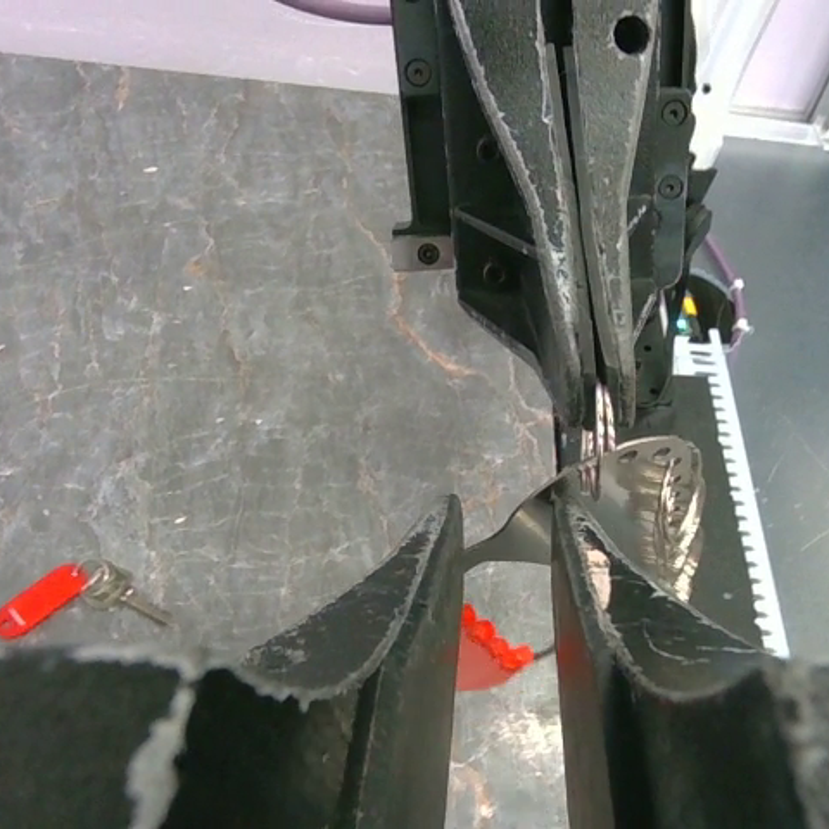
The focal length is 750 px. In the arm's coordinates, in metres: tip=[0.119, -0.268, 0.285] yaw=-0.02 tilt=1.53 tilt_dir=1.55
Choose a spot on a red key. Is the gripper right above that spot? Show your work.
Red key: pixel (57, 588)
Spot straight below the gripper: (461, 786)
Offset right in the image: about -0.221 m
Offset up in the image: about 0.092 m
Image right, in the arm's axes = (cos(yaw), sin(yaw)) = (cos(-0.02), sin(-0.02)) = (1.000, -0.020)
Image up, in the arm's axes = (-sin(yaw), cos(yaw)) = (0.020, 1.000)
Move = offset right * image right + offset up * image up = -0.221 * (1.000, -0.020) + 0.092 * (0.020, 1.000) = (-0.219, 0.096) m
Goal = tip + move = (0.119, -0.268) + (-0.219, 0.096) = (-0.100, -0.172) m
Distance to move = sqrt((-0.219)^2 + 0.096^2) = 0.239 m
Lined up (within 0.02 m)? 0.239 >= 0.02, so no
